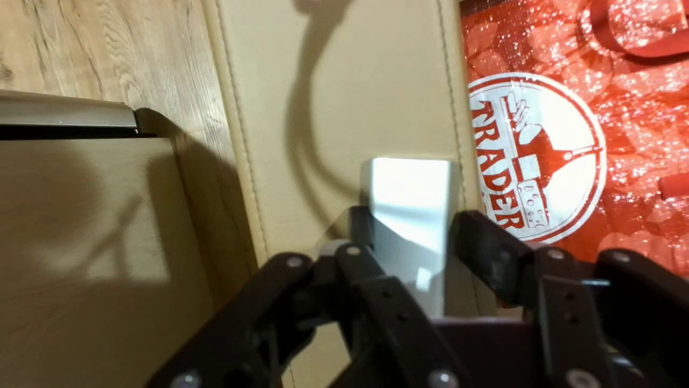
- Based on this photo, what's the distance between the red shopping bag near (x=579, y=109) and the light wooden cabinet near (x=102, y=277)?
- ~69.2 cm
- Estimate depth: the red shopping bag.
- ~33.8 cm
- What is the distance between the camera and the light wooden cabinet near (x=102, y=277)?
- ~63.3 cm
